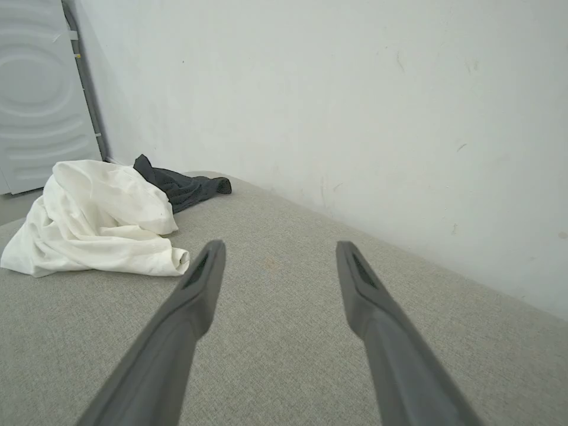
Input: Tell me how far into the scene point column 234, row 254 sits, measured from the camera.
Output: 13.5in.
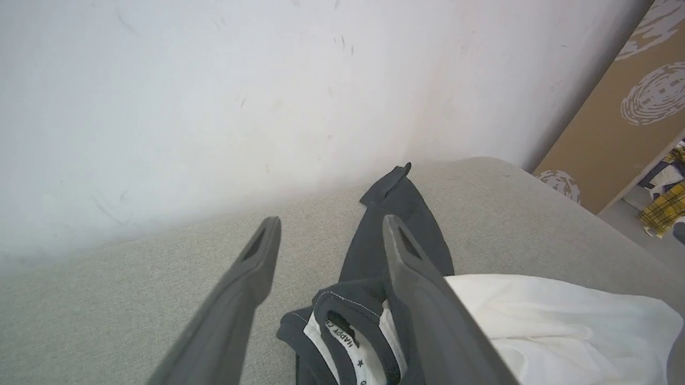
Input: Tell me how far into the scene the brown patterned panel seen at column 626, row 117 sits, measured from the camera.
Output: 28.8in.
